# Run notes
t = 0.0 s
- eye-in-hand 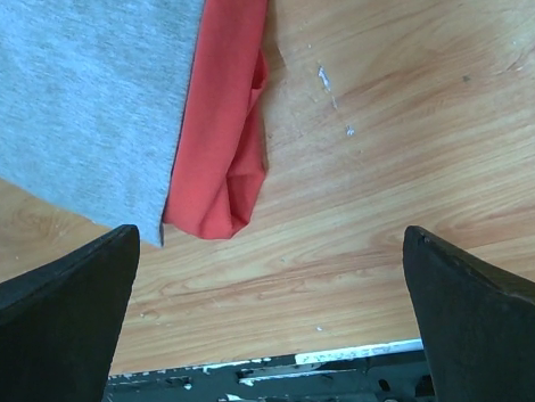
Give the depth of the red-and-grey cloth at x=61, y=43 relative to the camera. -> 23.8 centimeters
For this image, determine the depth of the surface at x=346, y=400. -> 33.8 centimeters
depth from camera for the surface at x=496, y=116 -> 21.8 centimeters
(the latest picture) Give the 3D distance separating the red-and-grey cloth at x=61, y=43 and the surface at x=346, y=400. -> 30.8 centimeters
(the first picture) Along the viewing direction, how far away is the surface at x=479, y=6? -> 19.9 centimeters
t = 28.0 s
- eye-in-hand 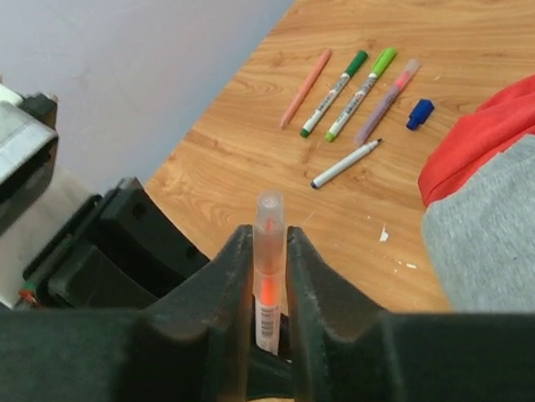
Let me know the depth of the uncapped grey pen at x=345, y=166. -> 46.0 centimeters
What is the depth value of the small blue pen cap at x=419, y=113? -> 42.9 centimeters
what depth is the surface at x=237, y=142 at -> 64.2 centimeters
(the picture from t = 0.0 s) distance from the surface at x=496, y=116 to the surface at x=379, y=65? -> 6.4 centimeters
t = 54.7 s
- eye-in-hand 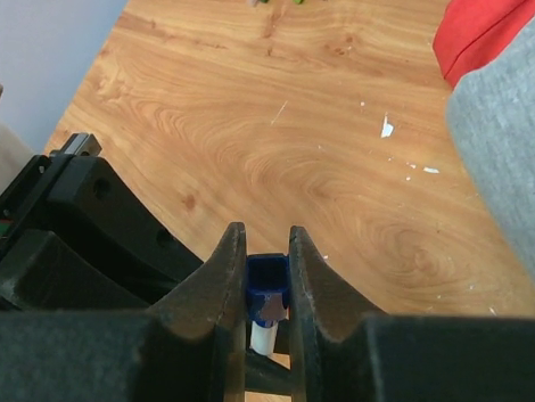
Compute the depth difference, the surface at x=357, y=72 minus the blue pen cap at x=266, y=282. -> 16.0 centimeters
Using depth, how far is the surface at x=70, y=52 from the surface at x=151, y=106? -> 26.3 centimeters
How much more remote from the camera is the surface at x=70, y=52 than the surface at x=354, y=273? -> 37.7 centimeters
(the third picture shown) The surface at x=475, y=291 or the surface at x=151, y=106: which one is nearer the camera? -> the surface at x=475, y=291
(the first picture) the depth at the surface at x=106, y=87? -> 24.0 centimeters
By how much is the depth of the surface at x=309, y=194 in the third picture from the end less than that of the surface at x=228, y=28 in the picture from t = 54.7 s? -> 14.3 centimeters
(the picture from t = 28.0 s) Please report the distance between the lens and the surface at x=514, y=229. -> 27.7 centimeters
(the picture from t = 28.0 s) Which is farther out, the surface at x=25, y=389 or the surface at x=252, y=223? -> the surface at x=252, y=223
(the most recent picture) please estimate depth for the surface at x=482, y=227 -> 21.5 centimeters
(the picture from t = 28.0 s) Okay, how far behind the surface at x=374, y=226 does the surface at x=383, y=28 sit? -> 18.0 centimeters
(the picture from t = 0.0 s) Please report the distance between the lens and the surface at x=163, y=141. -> 24.9 centimeters
